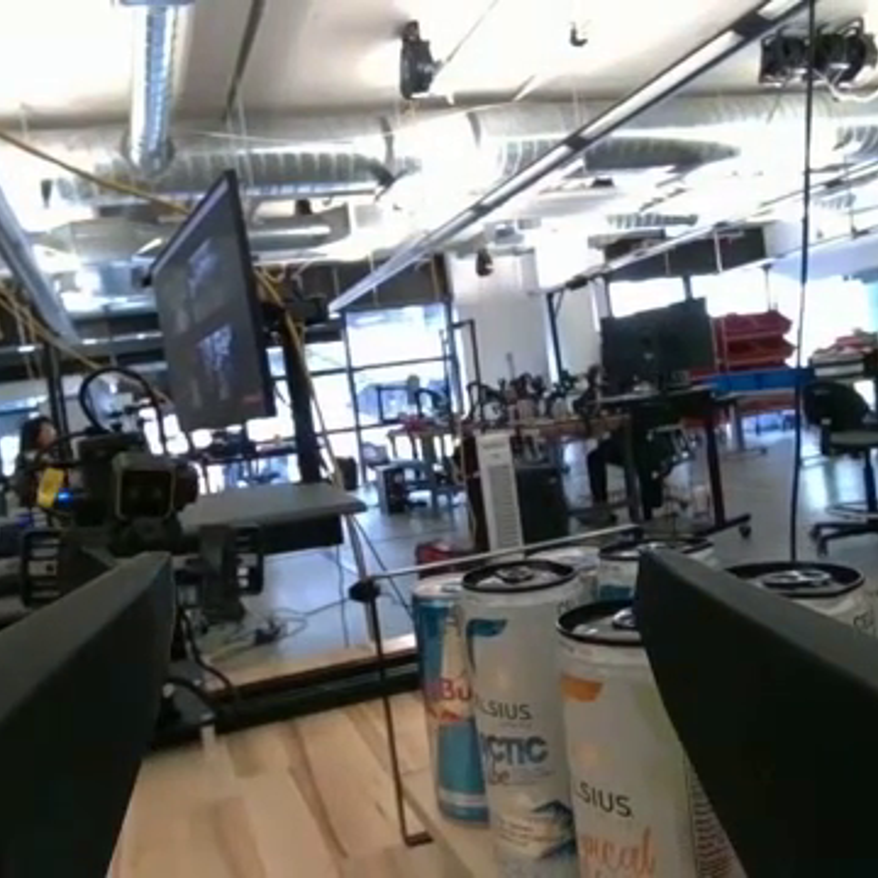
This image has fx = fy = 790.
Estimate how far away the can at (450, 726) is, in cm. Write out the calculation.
Physical size ≈ 14.0 cm
Endpoints: (433, 579), (462, 821)
Size in pixels = √((462 - 433)² + (821 - 579)²) = 244 px
Distance from the camera = focal length · physical size / size in pixels = 790 · 14.0 / 244 = 45.3 cm
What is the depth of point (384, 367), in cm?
532.1
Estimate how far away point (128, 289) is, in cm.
519.1
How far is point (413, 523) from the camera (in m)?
5.021
